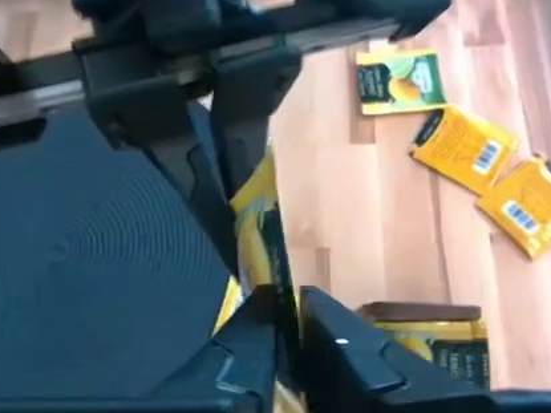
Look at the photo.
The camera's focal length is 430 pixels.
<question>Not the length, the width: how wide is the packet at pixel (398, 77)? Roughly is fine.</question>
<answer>7 centimeters</answer>
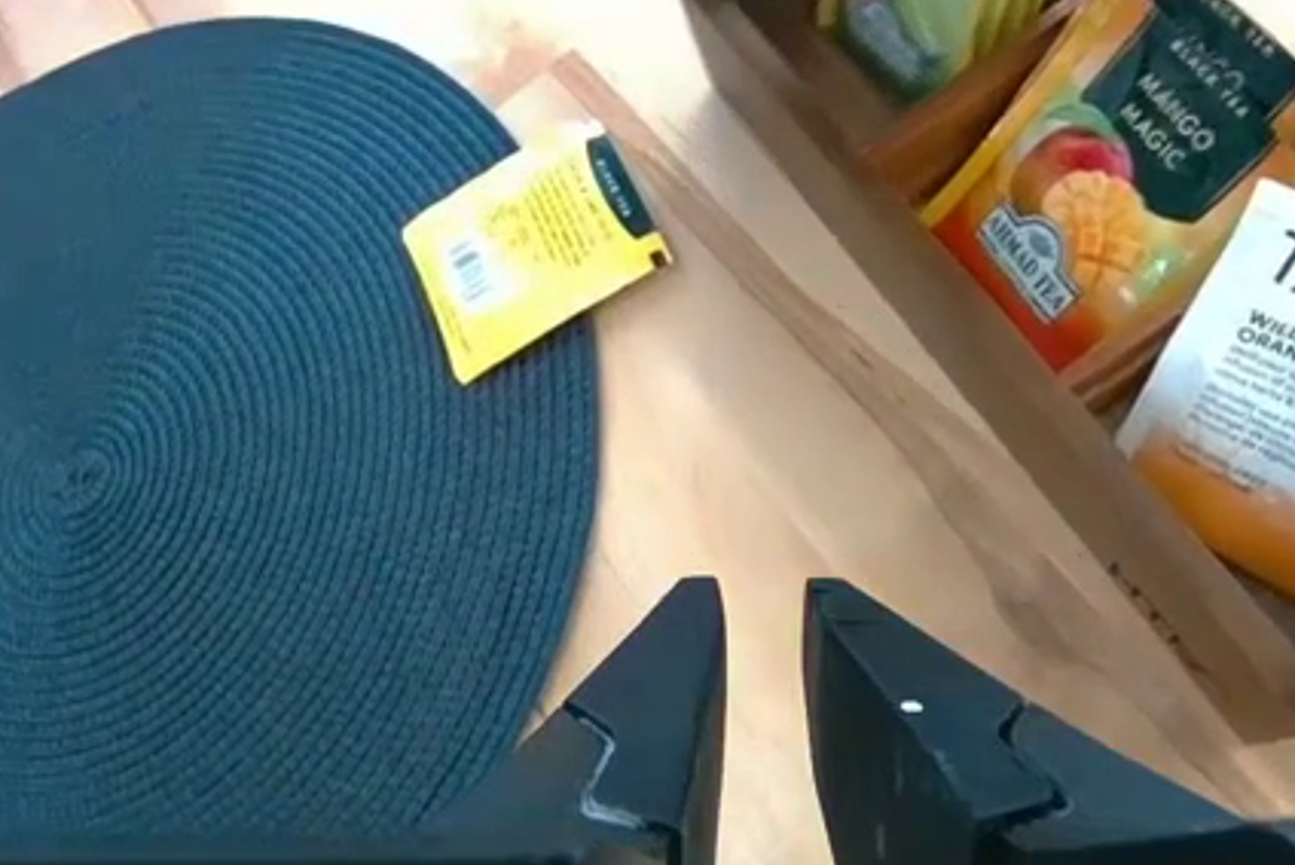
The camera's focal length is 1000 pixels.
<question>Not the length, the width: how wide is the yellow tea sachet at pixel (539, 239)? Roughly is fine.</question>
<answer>7 centimeters</answer>
